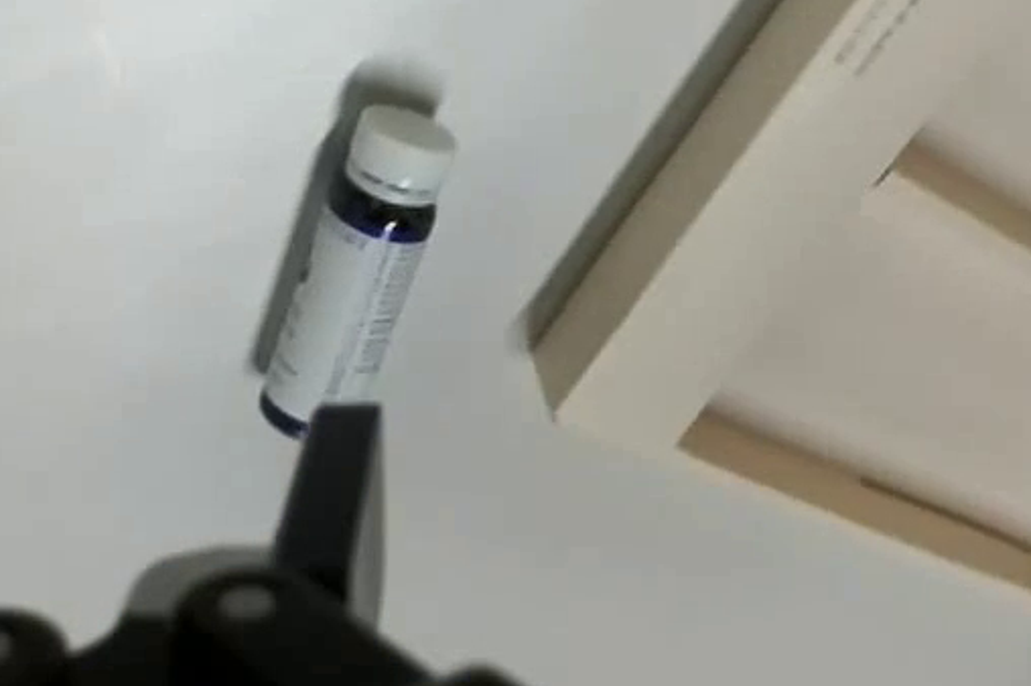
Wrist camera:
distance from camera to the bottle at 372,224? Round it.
33 cm

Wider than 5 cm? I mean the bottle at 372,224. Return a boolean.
false

